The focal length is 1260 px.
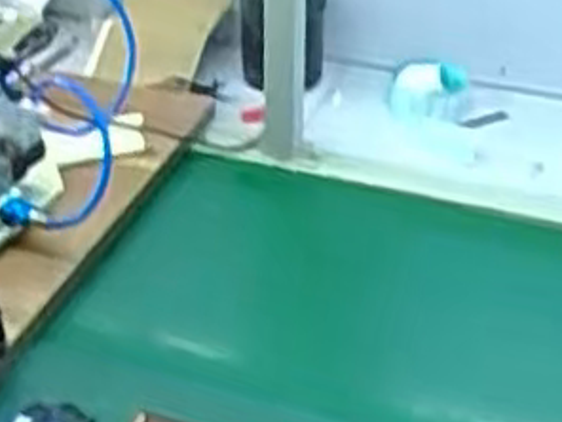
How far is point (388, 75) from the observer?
1.671 meters

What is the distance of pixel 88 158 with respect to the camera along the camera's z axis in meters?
1.470

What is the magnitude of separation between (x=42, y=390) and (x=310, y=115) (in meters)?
0.624

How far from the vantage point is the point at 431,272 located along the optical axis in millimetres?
1437

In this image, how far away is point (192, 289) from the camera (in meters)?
1.451

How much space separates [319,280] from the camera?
57.34 inches

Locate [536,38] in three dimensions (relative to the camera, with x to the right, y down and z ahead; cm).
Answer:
(36.5, -24.6, 181.4)

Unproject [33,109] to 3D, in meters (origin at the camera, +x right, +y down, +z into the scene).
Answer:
(-0.281, -0.115, 1.419)

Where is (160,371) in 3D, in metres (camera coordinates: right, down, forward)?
(-0.120, 0.158, 1.262)

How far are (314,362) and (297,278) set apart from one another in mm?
107

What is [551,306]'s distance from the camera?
55.03 inches

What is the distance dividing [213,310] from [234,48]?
432 mm

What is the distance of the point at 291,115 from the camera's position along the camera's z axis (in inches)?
66.58

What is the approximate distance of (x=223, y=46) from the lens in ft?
5.641

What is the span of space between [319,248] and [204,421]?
0.345 meters

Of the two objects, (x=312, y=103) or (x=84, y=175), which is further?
(x=312, y=103)

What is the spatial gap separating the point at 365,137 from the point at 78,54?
41.1cm

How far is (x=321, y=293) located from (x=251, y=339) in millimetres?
97

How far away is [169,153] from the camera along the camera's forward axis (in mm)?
1551

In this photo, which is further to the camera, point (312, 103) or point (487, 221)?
point (312, 103)
